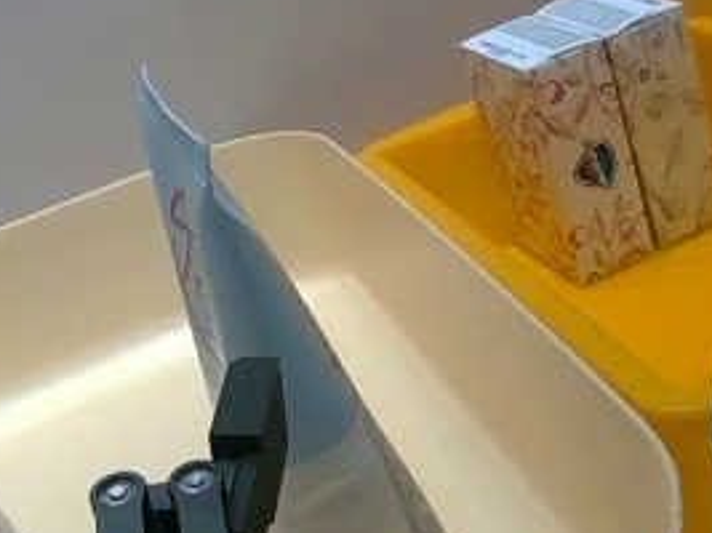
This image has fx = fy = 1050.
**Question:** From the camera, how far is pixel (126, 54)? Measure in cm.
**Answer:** about 46 cm

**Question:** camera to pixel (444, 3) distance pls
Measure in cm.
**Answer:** about 49 cm

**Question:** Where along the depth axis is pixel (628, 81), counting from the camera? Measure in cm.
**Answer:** about 39 cm

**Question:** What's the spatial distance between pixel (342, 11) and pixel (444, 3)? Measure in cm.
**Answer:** about 5 cm

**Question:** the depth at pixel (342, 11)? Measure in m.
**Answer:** about 0.48 m

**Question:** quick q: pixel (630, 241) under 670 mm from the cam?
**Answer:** yes

